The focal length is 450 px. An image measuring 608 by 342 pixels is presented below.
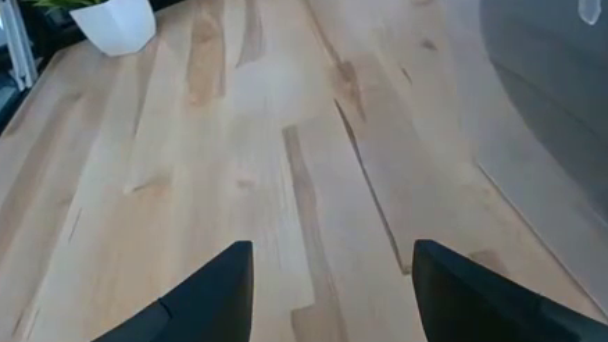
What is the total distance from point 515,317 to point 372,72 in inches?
12.18

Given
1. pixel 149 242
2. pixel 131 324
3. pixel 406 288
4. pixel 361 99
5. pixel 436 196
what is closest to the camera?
pixel 131 324

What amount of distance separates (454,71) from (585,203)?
0.473 feet

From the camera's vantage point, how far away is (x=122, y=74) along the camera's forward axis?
52.8cm

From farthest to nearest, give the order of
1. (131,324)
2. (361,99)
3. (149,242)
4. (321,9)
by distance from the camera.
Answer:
(321,9), (361,99), (149,242), (131,324)

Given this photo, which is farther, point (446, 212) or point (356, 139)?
point (356, 139)

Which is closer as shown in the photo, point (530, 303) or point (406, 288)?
point (530, 303)

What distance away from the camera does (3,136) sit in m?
0.502

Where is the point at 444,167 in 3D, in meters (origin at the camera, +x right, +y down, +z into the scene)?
(0.081, -0.002, 0.262)

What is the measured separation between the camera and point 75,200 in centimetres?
35.7

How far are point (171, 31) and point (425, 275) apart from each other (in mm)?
560

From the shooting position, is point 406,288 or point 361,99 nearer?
point 406,288

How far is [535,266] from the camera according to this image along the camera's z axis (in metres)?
0.200

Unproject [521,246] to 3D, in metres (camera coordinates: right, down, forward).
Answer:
(0.101, 0.035, 0.209)

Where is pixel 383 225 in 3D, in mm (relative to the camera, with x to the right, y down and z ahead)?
(43, 30, 243)

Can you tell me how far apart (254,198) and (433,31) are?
21.2 cm

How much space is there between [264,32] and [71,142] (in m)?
0.225

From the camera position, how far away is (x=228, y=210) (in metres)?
0.291

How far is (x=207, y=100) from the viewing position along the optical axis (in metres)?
0.412

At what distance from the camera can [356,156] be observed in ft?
0.958

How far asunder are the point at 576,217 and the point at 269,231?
159 mm

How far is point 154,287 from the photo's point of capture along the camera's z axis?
26.1 cm

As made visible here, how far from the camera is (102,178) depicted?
1.213ft
